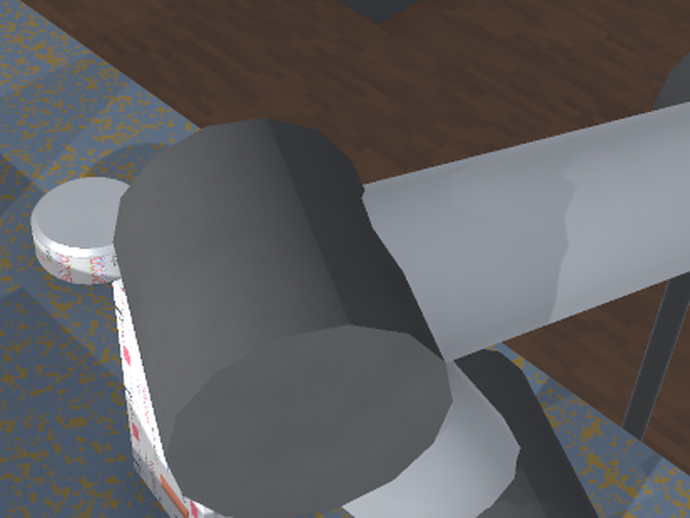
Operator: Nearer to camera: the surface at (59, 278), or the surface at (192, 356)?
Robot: the surface at (192, 356)
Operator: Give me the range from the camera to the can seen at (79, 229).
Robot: 87.7 centimeters
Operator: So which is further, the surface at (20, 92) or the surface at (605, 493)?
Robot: the surface at (20, 92)
